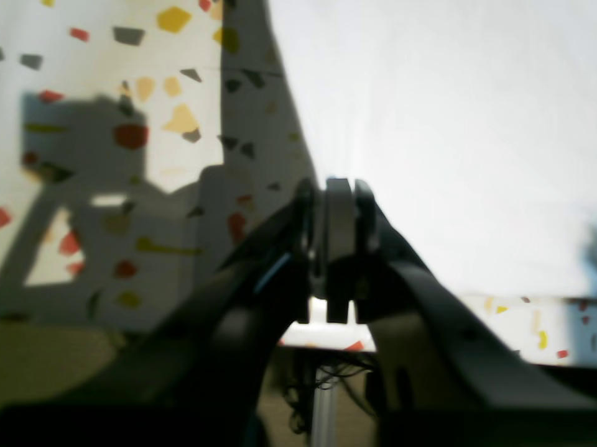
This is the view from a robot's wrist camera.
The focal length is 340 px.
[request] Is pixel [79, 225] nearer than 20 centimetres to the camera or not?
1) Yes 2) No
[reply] 1)
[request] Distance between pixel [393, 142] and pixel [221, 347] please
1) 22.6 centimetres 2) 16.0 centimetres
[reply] 2)
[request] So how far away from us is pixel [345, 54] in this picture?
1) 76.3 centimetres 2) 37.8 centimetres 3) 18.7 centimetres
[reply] 3)
